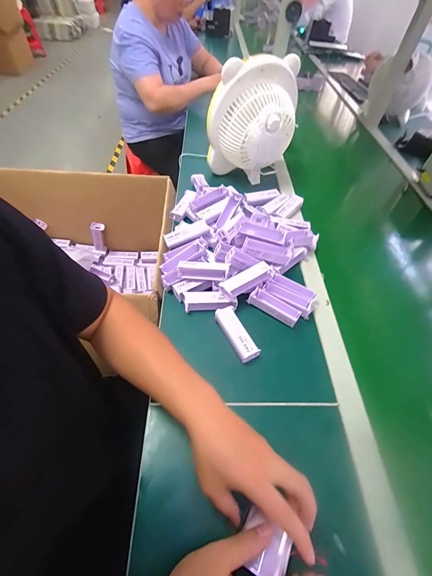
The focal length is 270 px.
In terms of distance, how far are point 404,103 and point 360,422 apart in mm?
1359

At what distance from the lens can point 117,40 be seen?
1058 millimetres

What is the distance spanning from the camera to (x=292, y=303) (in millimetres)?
525

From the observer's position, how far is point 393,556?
1.135 ft

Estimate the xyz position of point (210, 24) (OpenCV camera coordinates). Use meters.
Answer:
(-0.040, -1.933, 2.011)

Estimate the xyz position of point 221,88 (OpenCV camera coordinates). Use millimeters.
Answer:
(14, -473, 649)

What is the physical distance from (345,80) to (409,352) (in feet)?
4.77

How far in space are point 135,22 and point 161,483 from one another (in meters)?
1.45

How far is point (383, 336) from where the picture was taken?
1245 mm

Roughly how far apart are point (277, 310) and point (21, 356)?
0.40 m

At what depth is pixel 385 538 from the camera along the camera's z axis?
0.36m

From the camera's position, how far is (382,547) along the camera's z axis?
0.35m

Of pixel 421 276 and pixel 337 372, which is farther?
pixel 421 276

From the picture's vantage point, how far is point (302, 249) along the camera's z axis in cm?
61.4

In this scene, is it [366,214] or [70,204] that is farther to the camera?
[366,214]

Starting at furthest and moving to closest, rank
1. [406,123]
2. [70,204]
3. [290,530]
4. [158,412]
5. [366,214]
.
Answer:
1. [366,214]
2. [406,123]
3. [70,204]
4. [158,412]
5. [290,530]

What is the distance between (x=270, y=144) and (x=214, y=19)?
2054 millimetres

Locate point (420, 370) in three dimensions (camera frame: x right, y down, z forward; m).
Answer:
(0.796, 0.319, 1.067)

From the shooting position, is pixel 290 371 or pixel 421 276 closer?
pixel 290 371

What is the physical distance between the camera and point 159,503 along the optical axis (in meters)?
0.36

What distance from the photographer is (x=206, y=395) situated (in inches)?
13.50

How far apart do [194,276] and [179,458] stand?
1.007 feet

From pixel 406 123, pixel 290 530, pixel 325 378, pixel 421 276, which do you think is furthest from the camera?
pixel 421 276
